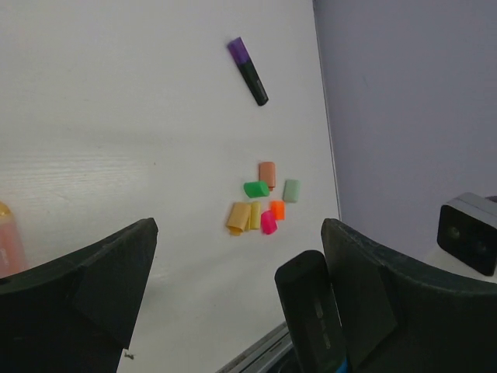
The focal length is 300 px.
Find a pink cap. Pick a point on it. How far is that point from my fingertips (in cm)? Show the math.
Where the fingertips would meet: pixel (238, 224), depth ≈ 14.9 cm
Pink cap: pixel (268, 221), depth ≈ 45.9 cm
Ahead = object depth - fingertip depth = 45.9 - 14.9 = 31.0 cm
Right of the fingertips ≈ 3.2 cm
Down from the fingertips ≈ 2.9 cm
Total distance = √(ahead² + right² + down²) = √(31.0² + 3.2² + 2.9²) = 31.3 cm
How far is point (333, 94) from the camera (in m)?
0.762
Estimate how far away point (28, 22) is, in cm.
24.6
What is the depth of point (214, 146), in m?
0.403
